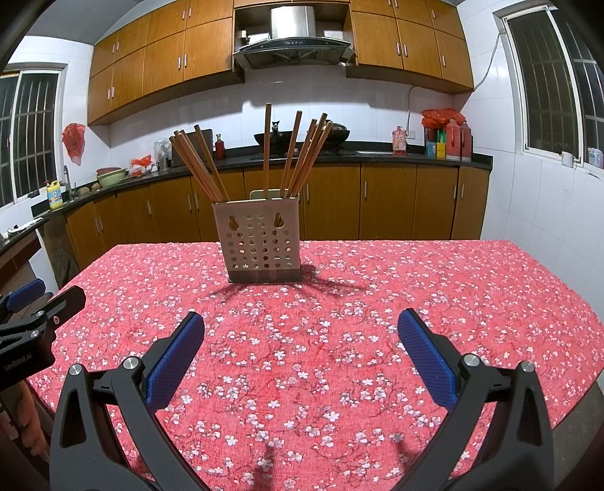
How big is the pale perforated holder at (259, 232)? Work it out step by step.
True span ≈ 12.7 cm
Opposite edges: (220, 241), (299, 239)
Span in pixels = √((299 - 220)² + (241 - 239)²) = 79 px
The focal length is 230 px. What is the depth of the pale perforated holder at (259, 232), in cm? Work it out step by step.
Distance = focal length · true span / span in pixels = 230 · 12.7 / 79 = 37.0 cm
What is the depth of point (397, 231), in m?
1.585
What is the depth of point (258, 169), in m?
1.406
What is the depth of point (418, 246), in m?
0.497
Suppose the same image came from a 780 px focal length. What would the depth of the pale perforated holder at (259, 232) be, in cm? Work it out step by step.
Distance = focal length · true span / span in pixels = 780 · 12.7 / 79 = 125.4 cm
